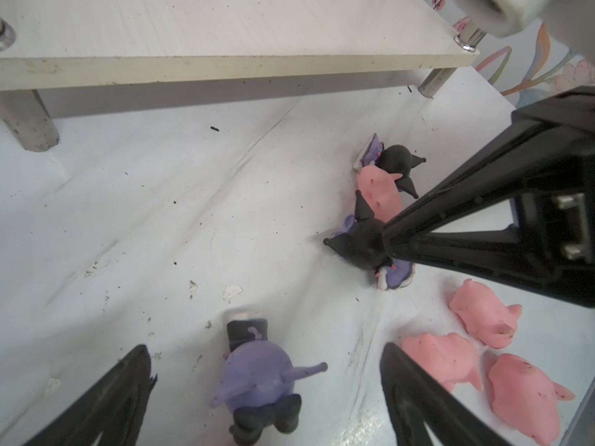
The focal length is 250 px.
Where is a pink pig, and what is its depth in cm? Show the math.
Pixel: (527, 395)
Edges: (509, 424), (544, 373)
Apparent span = √((544 - 509)² + (424 - 373)²) = 62 px
Actual span ≈ 3.9 cm
Distance = focal length × actual span / apparent span = 250 × 3.9 / 62 = 15.7 cm
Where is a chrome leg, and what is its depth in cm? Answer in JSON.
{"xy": [472, 34], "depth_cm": 30.7}
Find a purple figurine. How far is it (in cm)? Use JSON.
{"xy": [259, 377], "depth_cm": 11.1}
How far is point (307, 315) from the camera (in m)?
0.168
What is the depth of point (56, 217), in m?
0.153
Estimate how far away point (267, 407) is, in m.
0.109
